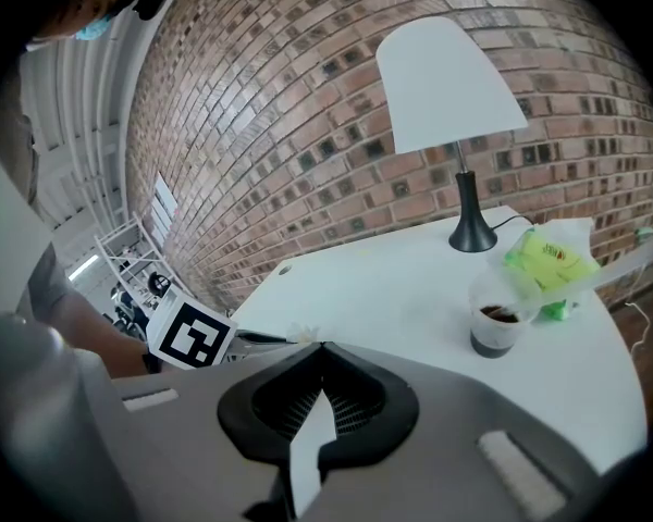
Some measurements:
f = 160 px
| the spot at pixel (335, 348) depth value | 9cm. |
| the spot at pixel (242, 297) depth value | 117cm. |
| depth of the spot at pixel (454, 280) | 22cm. |
| 3D dist the spot at pixel (214, 270) to the spot at pixel (454, 280) | 137cm. |
| measured distance the spot at pixel (242, 297) to the spot at pixel (328, 122) | 124cm. |
